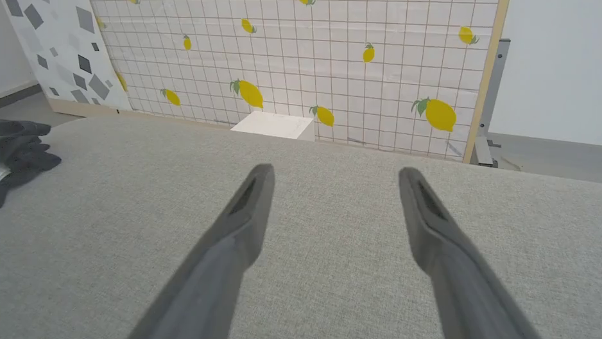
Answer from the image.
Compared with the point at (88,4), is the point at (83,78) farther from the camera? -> Yep.
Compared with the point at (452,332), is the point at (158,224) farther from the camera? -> Yep.
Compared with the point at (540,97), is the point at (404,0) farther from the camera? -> Nope.
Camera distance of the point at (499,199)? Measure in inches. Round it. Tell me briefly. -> The distance from the camera to the point at (499,199) is 12 inches.
